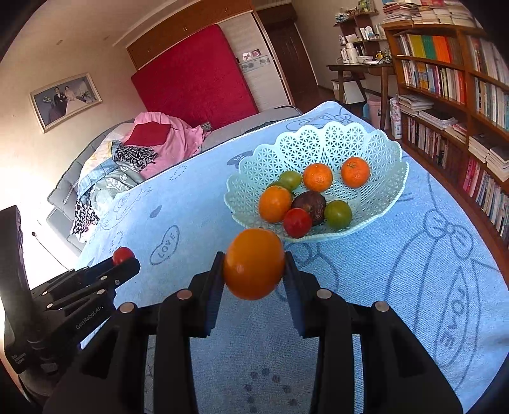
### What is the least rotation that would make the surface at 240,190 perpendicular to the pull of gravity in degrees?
59°

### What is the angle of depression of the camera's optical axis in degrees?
39°

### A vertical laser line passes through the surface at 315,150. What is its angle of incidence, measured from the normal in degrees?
43°

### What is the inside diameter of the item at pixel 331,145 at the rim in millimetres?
210mm

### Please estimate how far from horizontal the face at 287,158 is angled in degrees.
45°

